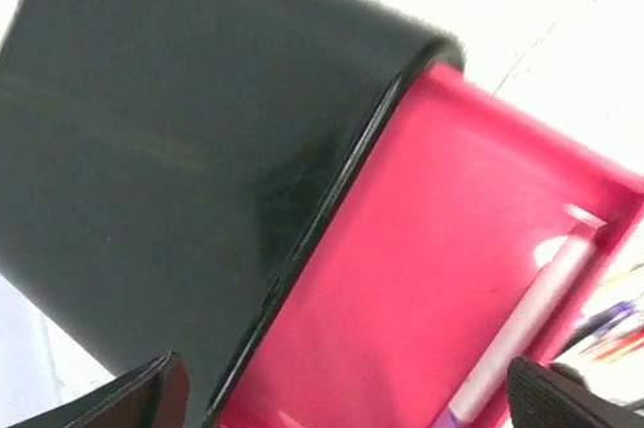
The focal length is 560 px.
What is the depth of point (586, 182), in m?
0.216
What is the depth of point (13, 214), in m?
0.257
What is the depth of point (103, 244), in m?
0.238
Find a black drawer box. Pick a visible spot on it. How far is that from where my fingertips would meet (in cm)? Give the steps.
Where the fingertips would meet: at (343, 363), depth ≈ 14.9 cm
Black drawer box: at (175, 170), depth ≈ 22.5 cm
Ahead = object depth − fingertip depth = 22.5 − 14.9 = 7.6 cm
Right of the fingertips ≈ -6.9 cm
Down from the fingertips ≈ -6.8 cm
Straight-line distance = √(ahead² + right² + down²) = √(7.6² + (-6.9)² + (-6.8)²) = 12.3 cm
